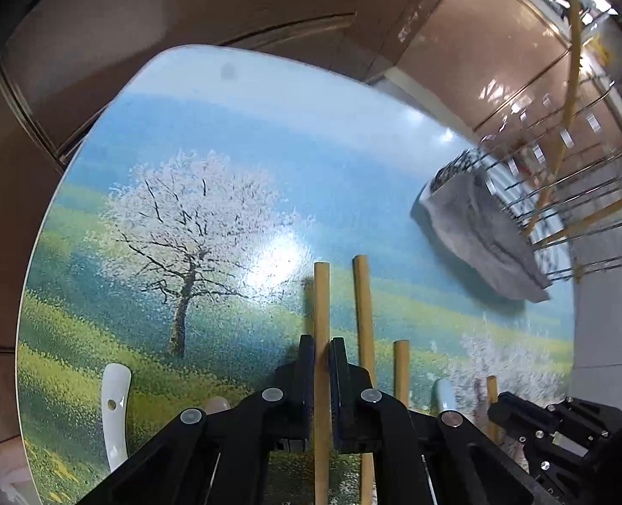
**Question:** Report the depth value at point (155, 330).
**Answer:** 10.9 centimeters

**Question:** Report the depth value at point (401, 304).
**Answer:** 14.9 centimeters

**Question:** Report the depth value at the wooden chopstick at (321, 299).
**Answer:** 12.8 centimeters

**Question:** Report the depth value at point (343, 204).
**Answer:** 15.8 centimeters

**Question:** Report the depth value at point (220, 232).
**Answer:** 13.3 centimeters

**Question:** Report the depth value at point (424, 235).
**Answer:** 17.0 centimeters

